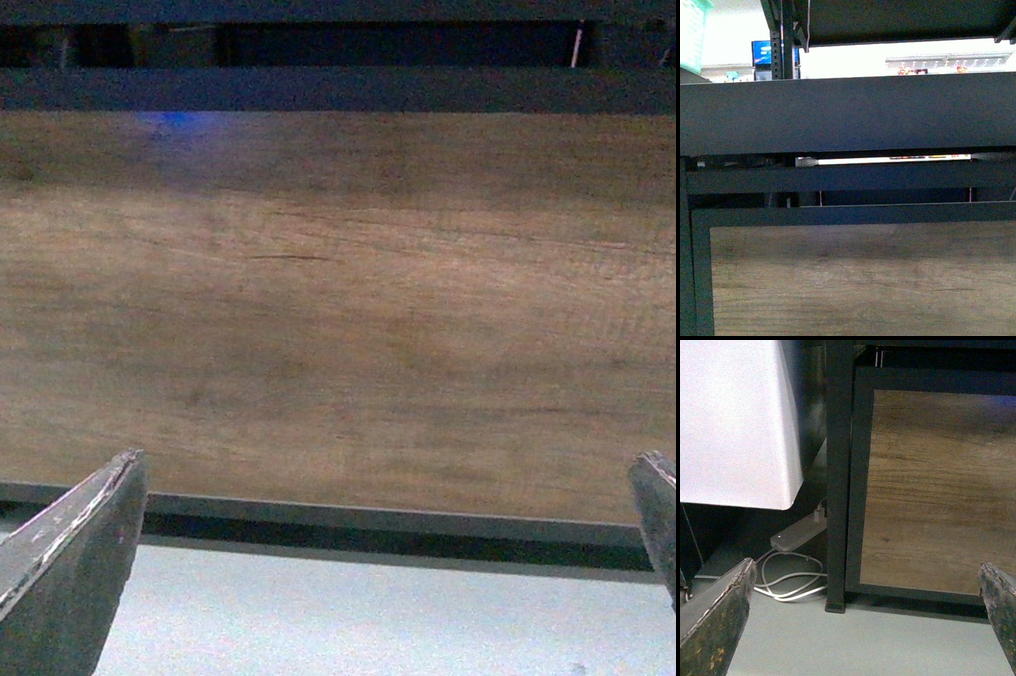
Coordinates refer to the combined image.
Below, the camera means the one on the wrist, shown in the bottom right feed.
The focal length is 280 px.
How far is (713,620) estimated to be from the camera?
71 millimetres

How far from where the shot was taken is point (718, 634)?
7.4 centimetres

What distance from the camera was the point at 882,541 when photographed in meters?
0.554

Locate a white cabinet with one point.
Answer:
[702, 417]

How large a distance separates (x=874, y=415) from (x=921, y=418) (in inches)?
2.82

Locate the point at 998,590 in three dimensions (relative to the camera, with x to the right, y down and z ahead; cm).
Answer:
(4.8, 2.6, 8.8)

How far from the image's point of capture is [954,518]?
50.3 centimetres

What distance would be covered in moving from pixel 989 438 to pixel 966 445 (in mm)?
34

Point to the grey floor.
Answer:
(849,641)

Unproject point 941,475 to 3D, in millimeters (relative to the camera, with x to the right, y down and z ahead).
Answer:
(154, -54, 463)

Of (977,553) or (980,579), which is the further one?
(977,553)

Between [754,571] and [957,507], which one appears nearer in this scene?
[754,571]

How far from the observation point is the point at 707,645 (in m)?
0.070

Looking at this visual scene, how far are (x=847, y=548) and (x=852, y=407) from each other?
0.284 meters

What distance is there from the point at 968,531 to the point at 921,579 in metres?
0.152

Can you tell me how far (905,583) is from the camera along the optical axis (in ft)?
2.023

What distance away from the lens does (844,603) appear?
707mm

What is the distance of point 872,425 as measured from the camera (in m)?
0.435

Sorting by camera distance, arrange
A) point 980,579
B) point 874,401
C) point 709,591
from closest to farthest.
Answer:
point 709,591
point 980,579
point 874,401

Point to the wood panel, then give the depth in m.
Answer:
[960,487], 0.470 m
